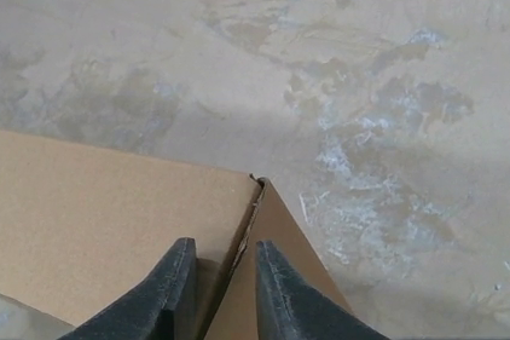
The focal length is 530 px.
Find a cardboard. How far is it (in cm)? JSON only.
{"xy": [41, 217], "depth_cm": 18.7}
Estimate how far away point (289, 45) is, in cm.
35.6
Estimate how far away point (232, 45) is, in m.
0.376
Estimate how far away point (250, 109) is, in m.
0.354
